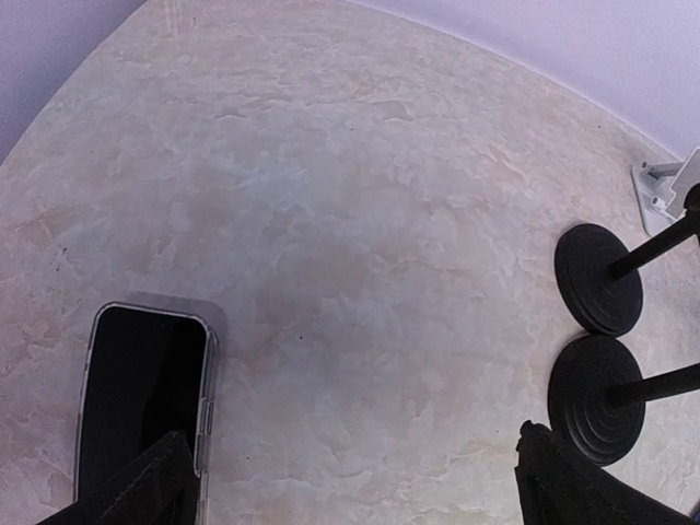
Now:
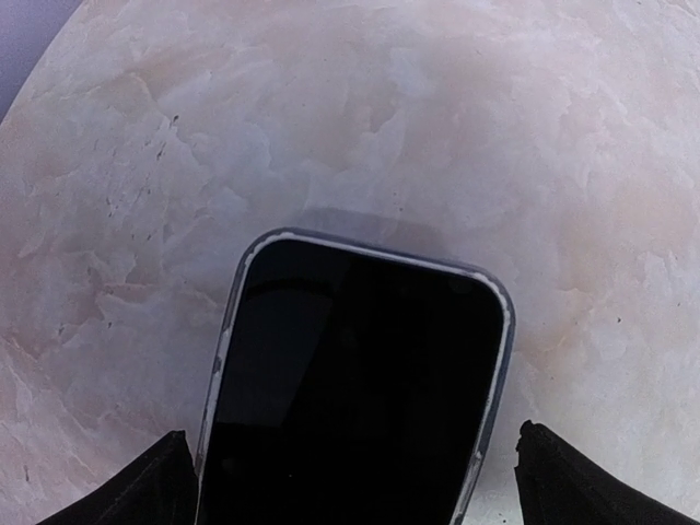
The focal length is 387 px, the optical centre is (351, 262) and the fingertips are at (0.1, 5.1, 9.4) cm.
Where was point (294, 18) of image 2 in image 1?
[124, 187]
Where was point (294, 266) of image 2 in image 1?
[117, 318]
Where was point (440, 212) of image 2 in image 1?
[191, 290]
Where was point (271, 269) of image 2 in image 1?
[108, 320]
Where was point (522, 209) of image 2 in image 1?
[235, 284]
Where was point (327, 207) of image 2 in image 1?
[138, 292]
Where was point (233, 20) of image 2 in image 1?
[93, 188]
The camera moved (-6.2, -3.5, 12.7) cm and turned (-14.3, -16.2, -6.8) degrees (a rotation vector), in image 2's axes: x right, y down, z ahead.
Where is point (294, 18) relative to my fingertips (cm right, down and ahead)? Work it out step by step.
Same point in image 1: (124, 187)
Lens distortion: too large to triangulate
Depth by eye ~ 14.0 cm
Right of the camera ~ -2.4 cm
Down from the camera ~ -10.4 cm
From the fingertips = (right, down, depth) - fingertips = (-2.4, -10.4, 14.0) - (0.1, 5.1, 9.4) = (-2.5, -15.5, 4.6) cm
Between the fingers? no
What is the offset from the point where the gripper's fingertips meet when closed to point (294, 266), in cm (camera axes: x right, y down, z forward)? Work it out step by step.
Same point in image 1: (117, 318)
Lens distortion: too large to triangulate
Depth by eye ~ 10.4 cm
Right of the camera = (x - centre x) * depth / focal length = (294 - 351) * 10.4 / 387 = -1.5 cm
Down from the camera = (y - centre y) * depth / focal length = (266 - 262) * 10.4 / 387 = 0.1 cm
From the fingertips = (right, down, depth) - fingertips = (-1.5, 0.1, 10.4) - (0.1, 5.1, 9.4) = (-1.6, -5.0, 1.0) cm
Between the fingers? no
